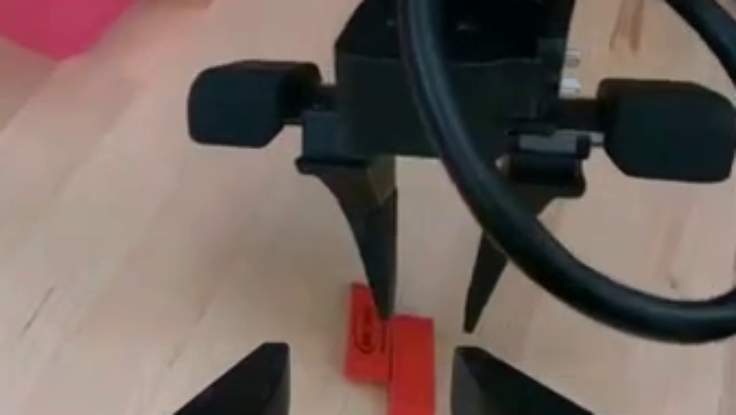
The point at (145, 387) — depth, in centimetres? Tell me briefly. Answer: 28.9 centimeters from the camera.
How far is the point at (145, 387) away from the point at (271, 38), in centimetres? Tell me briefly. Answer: That's roughly 22.7 centimeters.
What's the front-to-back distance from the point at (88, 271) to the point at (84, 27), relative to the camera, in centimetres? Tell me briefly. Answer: That's about 6.5 centimeters.
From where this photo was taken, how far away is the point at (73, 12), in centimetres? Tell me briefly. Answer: Depth: 36.2 centimeters.
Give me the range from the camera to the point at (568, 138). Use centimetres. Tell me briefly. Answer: The depth is 25.2 centimeters.
